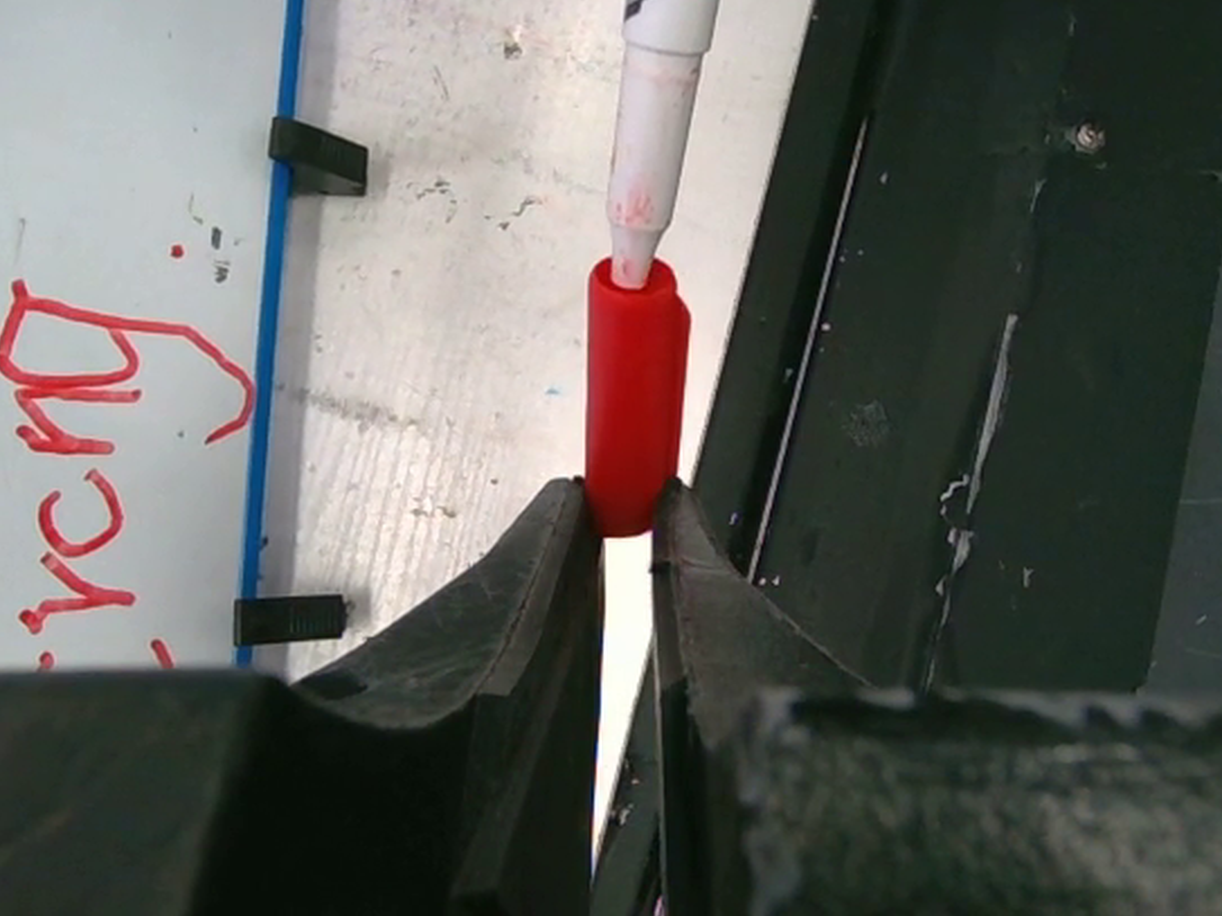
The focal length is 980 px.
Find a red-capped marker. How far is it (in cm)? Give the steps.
Pixel: (638, 318)
Opposite edges: (589, 398), (683, 399)
Size in pixels = √((683 - 589)² + (399 - 398)²) = 94 px
Physical size ≈ 1.2 cm
Distance = focal length · physical size / size in pixels = 980 · 1.2 / 94 = 12.5 cm
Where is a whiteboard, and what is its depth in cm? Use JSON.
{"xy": [3, 10], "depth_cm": 23.3}
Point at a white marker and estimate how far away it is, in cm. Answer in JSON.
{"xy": [678, 3], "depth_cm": 10.0}
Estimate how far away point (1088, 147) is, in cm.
34.2
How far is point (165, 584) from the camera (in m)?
0.260
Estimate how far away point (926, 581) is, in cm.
31.8
